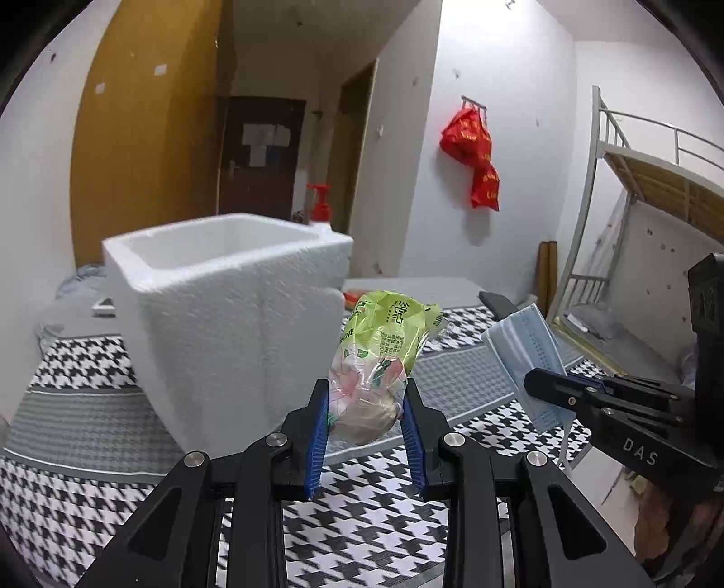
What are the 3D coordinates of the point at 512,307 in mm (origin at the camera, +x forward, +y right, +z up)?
(572, 339, 18)

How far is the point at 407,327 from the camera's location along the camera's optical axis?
12.9 centimetres

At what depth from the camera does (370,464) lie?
216 millimetres

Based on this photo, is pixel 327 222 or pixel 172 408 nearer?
pixel 172 408

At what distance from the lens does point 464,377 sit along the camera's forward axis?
0.344 meters

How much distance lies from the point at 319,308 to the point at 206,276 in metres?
0.111

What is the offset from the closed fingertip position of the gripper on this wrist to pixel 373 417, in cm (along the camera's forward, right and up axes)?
(-3.1, 0.4, -0.4)

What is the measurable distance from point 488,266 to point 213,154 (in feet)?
9.547

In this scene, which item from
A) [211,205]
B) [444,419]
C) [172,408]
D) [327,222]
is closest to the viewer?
[444,419]

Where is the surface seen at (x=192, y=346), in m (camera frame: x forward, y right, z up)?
(0.127, -0.091, -0.017)

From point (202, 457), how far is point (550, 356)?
19.4 centimetres

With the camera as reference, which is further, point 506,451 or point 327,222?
point 327,222

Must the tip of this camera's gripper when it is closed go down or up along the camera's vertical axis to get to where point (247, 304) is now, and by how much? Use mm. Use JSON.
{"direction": "up", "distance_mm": 41}

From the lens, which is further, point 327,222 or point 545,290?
point 545,290

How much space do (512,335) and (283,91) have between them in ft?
13.400

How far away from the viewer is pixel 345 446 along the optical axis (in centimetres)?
23.1

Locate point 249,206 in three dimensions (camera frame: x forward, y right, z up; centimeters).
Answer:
(335.1, -155.2, 147.3)

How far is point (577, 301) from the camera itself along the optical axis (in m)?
1.499

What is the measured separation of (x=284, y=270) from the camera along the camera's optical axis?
174mm

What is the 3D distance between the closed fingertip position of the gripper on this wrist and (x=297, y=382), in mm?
120

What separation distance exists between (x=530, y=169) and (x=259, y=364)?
216.9 cm

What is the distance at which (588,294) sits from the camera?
1.556 meters

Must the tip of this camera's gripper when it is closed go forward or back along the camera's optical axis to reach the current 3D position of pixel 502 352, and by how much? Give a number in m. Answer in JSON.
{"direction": "forward", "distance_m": 0.048}

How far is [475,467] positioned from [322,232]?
0.226 m

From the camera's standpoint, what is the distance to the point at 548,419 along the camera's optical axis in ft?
0.510

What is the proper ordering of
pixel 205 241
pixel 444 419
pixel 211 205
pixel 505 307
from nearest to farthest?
pixel 444 419
pixel 205 241
pixel 505 307
pixel 211 205

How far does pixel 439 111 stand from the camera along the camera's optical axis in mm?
1152
